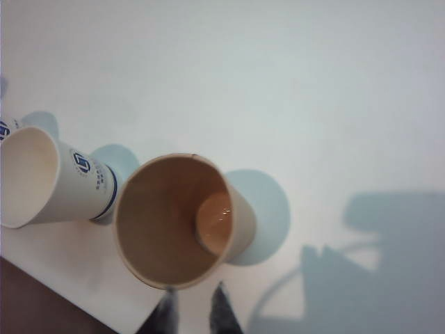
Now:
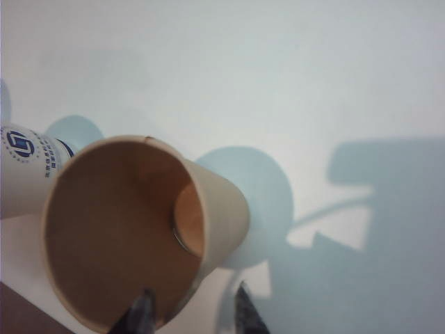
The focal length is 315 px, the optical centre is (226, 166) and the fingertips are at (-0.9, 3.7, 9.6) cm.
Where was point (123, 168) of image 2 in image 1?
[168, 178]
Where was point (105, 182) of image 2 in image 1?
[155, 188]
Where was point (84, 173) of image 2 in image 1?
[144, 179]
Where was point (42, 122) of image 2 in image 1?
[87, 148]
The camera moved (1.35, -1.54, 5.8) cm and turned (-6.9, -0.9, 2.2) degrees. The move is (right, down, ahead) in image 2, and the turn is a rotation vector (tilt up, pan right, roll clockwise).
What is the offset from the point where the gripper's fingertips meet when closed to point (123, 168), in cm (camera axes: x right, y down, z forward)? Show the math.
Match in image 1: (168, 178)
Lens distortion: small
With the camera's turn undone = (168, 178) rotated by (6.9, 0.9, -2.2) degrees = (173, 142)
Parallax in x = 173 − 123 = 50 px
Pixels from centre = 173 − 226 = -53 px
Depth = (focal length × move right − pixels from centre × move ahead) ÷ parallax = (315 × 1.35 − (-53) × 5.8) ÷ 50 = (425.25 − (-307.4)) ÷ 50 = 732.65 ÷ 50 = 14.7 cm
Right of the camera = (x − centre x) × depth ÷ focal length = (123 − 226) × 14.7 ÷ 315 = -4.8 cm
Down from the camera = (y − centre y) × depth ÷ focal length = (168 − 166) × 14.7 ÷ 315 = 0.1 cm
Offset = (right, down, depth) − fingertips = (-4.8, 0.1, 14.7) − (-0.9, 3.7, 9.6) = (-3.9, -3.6, 5.1) cm
Would the fingertips close on that exact spot? no
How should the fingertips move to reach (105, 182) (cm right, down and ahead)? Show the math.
Match in image 1: (155, 188)
Lens distortion: small
With the camera's turn undone = (155, 188) rotated by (6.9, 0.9, -2.2) degrees = (160, 153)
Parallax in x = 160 − 105 = 55 px
Pixels from centre = 160 − 226 = -66 px
Depth = (focal length × move right − pixels from centre × move ahead) ÷ parallax = (315 × 1.35 − (-66) × 5.8) ÷ 55 = (425.25 − (-382.8)) ÷ 55 = 808.05 ÷ 55 = 14.7 cm
Right of the camera = (x − centre x) × depth ÷ focal length = (105 − 226) × 14.7 ÷ 315 = -5.6 cm
Down from the camera = (y − centre y) × depth ÷ focal length = (182 − 166) × 14.7 ÷ 315 = 0.7 cm
Offset = (right, down, depth) − fingertips = (-5.6, 0.7, 14.7) − (-0.9, 3.7, 9.6) = (-4.7, -3.0, 5.1) cm
Would the fingertips close on that exact spot? no
